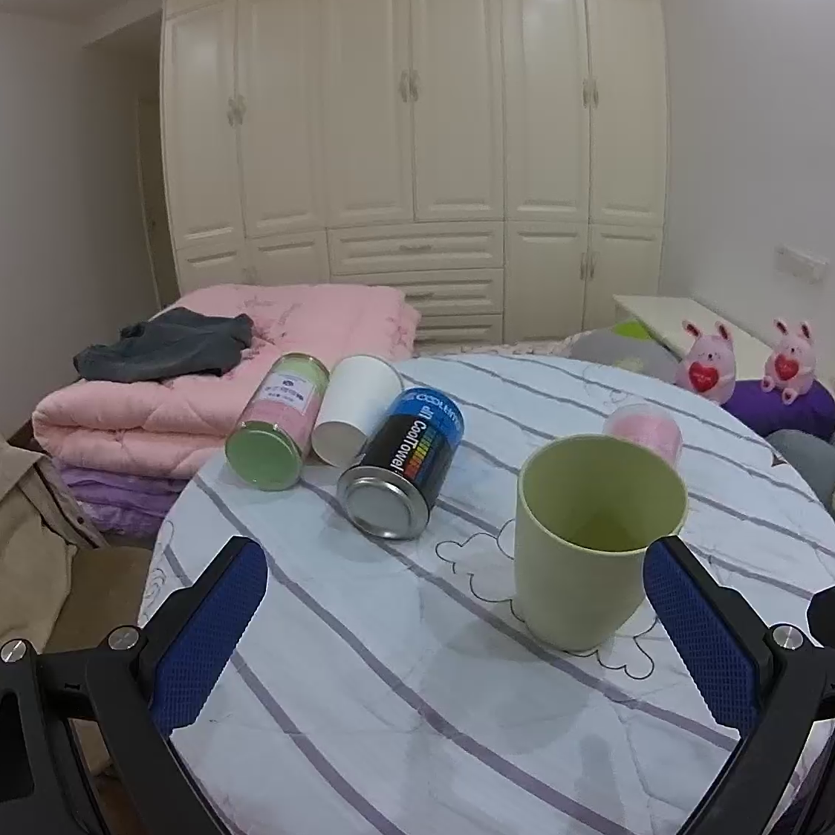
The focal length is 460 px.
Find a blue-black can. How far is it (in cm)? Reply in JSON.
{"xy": [407, 470], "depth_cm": 28.5}
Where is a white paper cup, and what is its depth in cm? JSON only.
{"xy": [351, 403], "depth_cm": 36.5}
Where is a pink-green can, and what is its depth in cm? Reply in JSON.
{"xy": [273, 426], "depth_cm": 32.6}
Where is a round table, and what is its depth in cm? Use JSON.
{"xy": [448, 723], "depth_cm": 18.4}
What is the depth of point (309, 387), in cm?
39.0
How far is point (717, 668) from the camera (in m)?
0.067
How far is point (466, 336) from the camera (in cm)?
215.0
